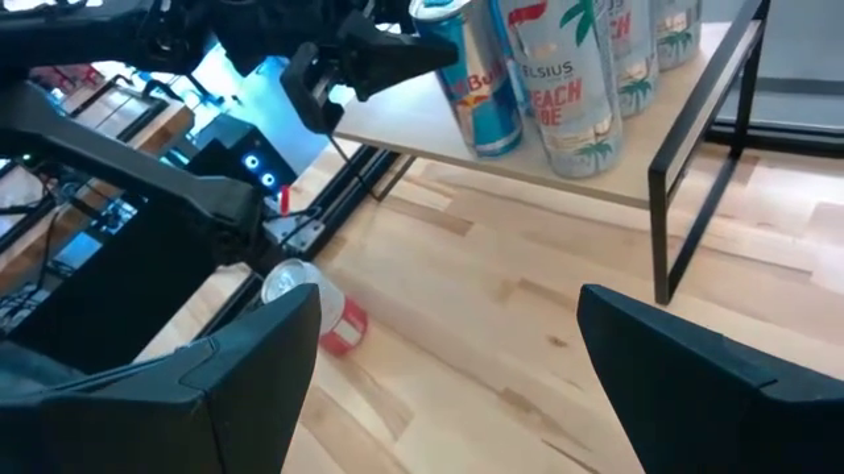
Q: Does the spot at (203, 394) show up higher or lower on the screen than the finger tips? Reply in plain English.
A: In the image, the spot at (203, 394) appears lower than the finger tips.
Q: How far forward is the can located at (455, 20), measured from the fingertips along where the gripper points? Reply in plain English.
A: Around 0.216 m forward.
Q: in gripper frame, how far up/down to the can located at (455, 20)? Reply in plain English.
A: Move 0.089 m up.
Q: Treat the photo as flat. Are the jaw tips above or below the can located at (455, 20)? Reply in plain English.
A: In the photo, the jaw tips are below the can located at (455, 20).
